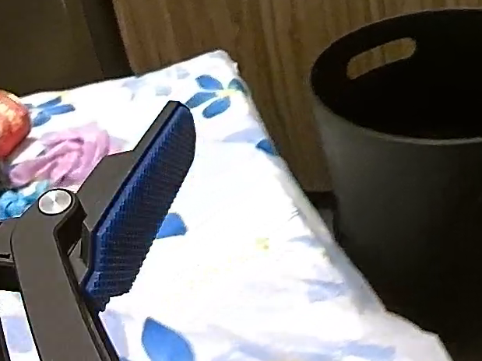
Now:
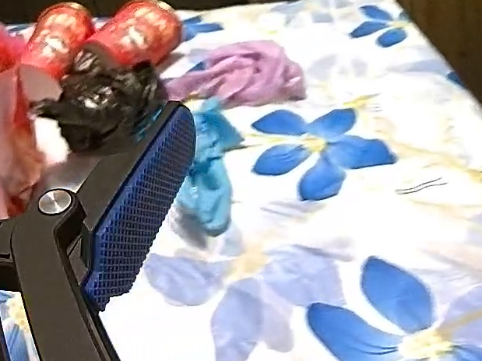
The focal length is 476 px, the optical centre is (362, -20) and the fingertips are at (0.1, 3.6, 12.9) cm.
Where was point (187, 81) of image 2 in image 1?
[30, 165]
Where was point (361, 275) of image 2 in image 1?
[142, 334]
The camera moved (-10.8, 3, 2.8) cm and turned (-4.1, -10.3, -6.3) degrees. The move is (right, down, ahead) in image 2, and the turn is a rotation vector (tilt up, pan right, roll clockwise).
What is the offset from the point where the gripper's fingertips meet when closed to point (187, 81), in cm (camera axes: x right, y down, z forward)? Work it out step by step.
Same point in image 1: (30, 165)
Lens distortion: too large to triangulate
Estimated depth ~ 35.0 cm
Right of the camera ~ -13.8 cm
Down from the camera ~ 7.9 cm
From the fingertips = (right, down, depth) - fingertips = (-13.8, 7.9, 35.0) - (0.1, 3.6, 12.9) = (-13.9, 4.3, 22.1) cm
Would the fingertips close on that exact spot? no
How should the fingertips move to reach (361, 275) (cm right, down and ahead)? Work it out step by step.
Same point in image 1: (142, 334)
Lens distortion: too large to triangulate
Estimated depth ~ 20.0 cm
Right of the camera ~ 0.0 cm
Down from the camera ~ 14.4 cm
From the fingertips = (right, down, depth) - fingertips = (0.0, 14.4, 20.0) - (0.1, 3.6, 12.9) = (-0.1, 10.8, 7.1) cm
Would the fingertips close on that exact spot? no
